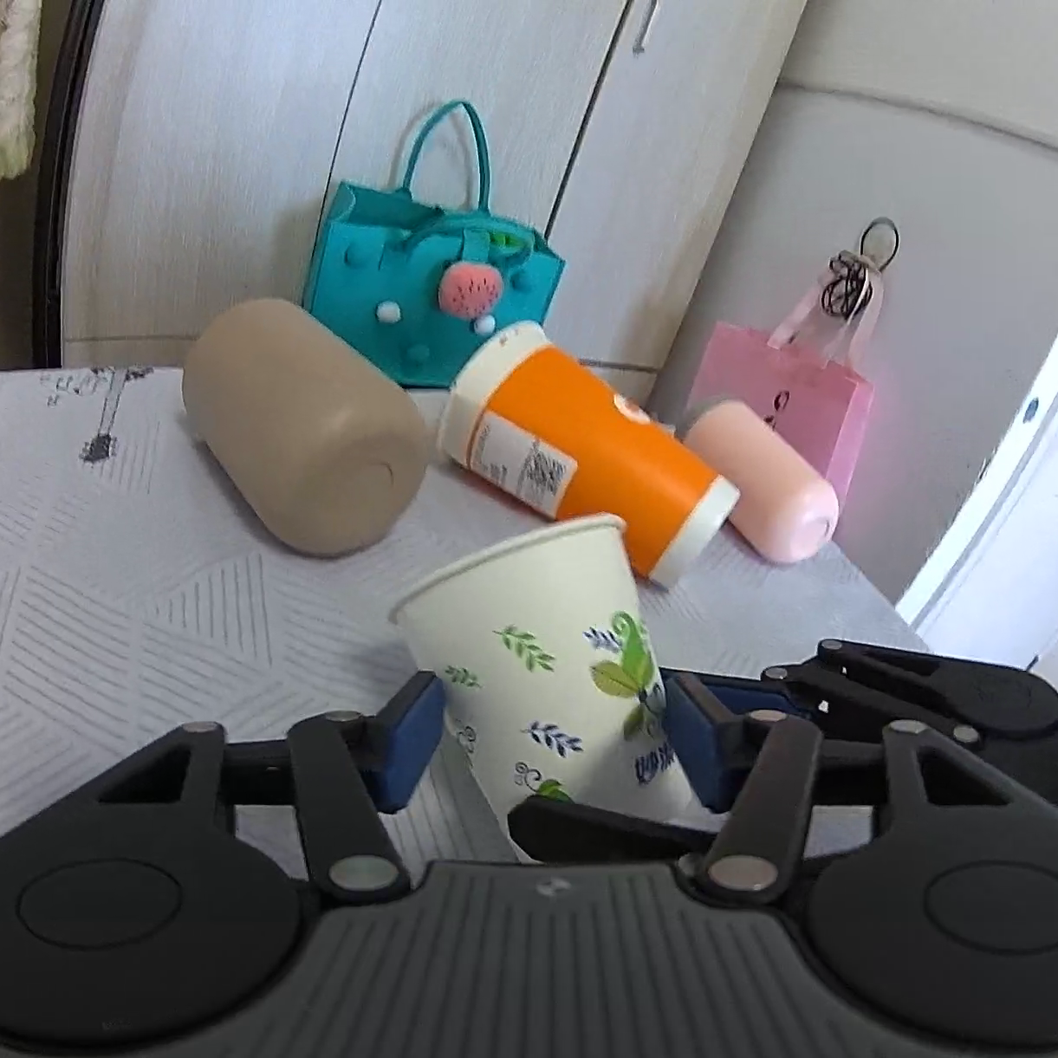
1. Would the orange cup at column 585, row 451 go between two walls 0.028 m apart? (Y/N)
N
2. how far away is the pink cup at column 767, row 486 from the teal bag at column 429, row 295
about 0.495 m
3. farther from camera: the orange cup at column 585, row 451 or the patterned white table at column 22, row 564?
the orange cup
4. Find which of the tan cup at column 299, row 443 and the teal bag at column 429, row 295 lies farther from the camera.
the teal bag
